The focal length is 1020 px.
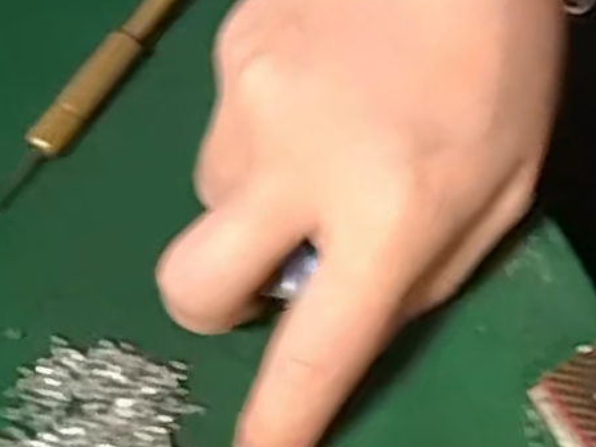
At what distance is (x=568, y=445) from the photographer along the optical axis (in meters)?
0.243

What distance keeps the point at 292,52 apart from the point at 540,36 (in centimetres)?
5.3

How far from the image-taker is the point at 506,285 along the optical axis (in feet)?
0.865

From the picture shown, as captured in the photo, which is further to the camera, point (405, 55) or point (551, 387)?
point (551, 387)

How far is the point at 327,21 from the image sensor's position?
21.4 centimetres

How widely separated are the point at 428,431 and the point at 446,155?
7.4cm

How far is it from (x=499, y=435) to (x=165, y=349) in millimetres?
84

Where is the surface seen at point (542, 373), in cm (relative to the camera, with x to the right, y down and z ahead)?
(6.1, 3.7, 25.5)

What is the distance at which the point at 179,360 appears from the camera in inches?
9.86

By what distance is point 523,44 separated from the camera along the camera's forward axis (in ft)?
0.700

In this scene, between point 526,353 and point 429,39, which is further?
point 526,353

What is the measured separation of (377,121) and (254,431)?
0.073m

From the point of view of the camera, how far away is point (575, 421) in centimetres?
24.6

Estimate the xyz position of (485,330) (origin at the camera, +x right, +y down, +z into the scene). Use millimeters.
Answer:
(47, 27, 258)

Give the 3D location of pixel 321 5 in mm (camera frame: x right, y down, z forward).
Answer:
(5, -46, 216)

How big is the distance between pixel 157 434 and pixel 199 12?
12.8 cm

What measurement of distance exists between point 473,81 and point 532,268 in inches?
2.93

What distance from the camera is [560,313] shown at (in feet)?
0.859

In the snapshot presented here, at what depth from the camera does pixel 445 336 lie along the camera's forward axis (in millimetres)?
256

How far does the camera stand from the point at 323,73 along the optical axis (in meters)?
0.209

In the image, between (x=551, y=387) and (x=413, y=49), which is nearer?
(x=413, y=49)
